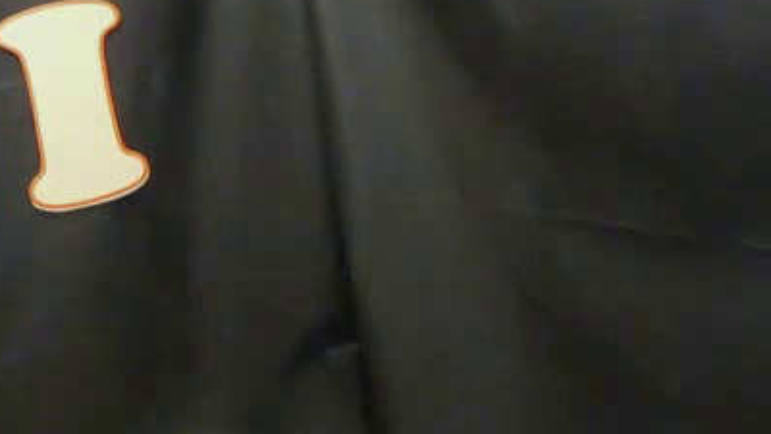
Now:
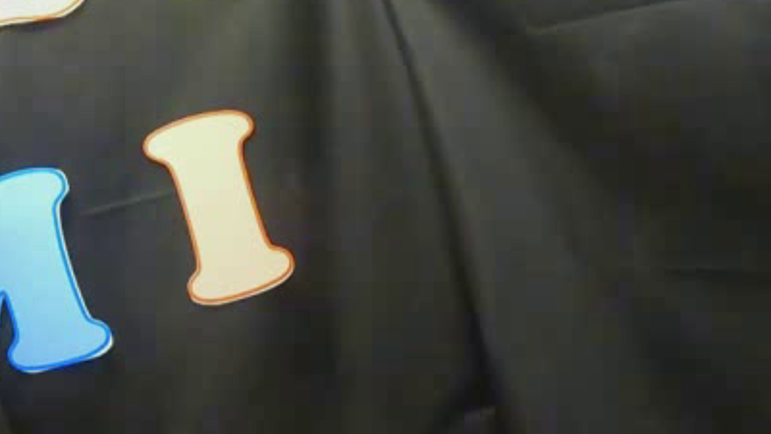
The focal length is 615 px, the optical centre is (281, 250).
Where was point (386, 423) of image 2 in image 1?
[238, 353]
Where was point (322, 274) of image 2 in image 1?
[179, 185]
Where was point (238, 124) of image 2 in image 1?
[103, 15]
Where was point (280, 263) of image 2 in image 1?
[134, 169]
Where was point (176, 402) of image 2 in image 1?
[10, 323]
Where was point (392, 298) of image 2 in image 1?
[252, 220]
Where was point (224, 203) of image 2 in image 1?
[78, 100]
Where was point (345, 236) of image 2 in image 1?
[209, 145]
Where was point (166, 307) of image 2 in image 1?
[3, 212]
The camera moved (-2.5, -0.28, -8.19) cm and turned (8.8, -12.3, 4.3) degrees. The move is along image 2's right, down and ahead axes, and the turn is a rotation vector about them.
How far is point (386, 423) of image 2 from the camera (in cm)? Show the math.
In image 1: (238, 353)
Lens distortion: too large to triangulate
Depth ≈ 93.2 cm
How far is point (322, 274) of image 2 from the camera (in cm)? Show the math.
In image 1: (179, 185)
Lens distortion: too large to triangulate
Depth ≈ 94.0 cm
